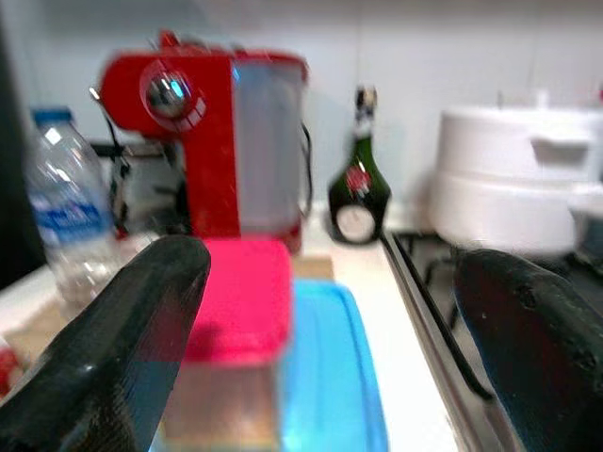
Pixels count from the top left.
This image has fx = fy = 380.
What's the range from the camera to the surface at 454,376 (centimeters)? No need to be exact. 30 centimeters.
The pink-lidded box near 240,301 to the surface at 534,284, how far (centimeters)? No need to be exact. About 12 centimeters apart.
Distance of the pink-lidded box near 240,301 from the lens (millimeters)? About 172 millimeters from the camera.
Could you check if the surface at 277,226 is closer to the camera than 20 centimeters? no
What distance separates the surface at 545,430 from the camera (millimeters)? The surface at 545,430 sits about 68 millimeters away.
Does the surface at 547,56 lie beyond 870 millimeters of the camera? no
